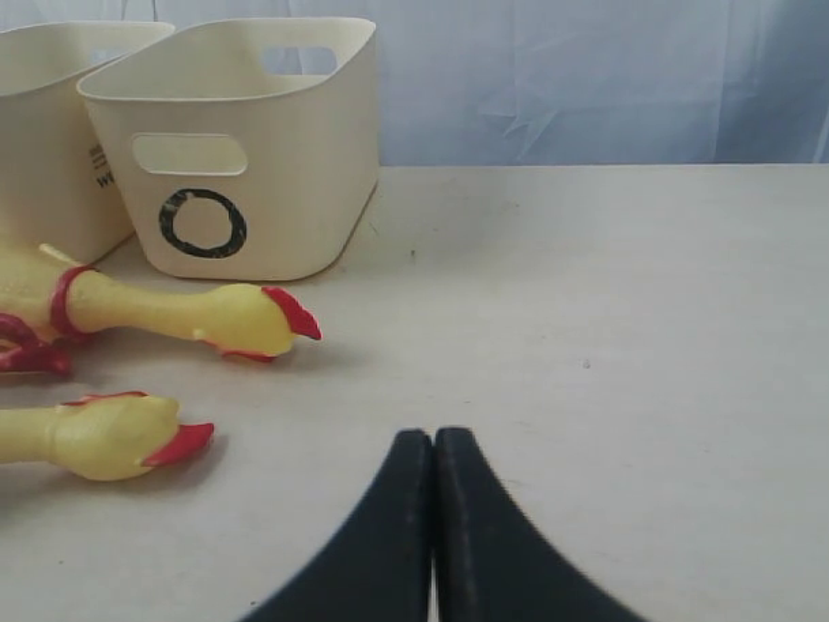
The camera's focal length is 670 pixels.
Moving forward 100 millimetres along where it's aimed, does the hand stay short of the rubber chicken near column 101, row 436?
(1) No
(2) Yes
(2) Yes
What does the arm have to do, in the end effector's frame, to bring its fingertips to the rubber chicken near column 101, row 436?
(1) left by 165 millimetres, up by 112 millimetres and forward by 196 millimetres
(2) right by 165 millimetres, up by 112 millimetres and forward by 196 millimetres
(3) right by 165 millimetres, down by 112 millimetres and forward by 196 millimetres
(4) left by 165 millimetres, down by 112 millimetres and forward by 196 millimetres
(4) left by 165 millimetres, down by 112 millimetres and forward by 196 millimetres
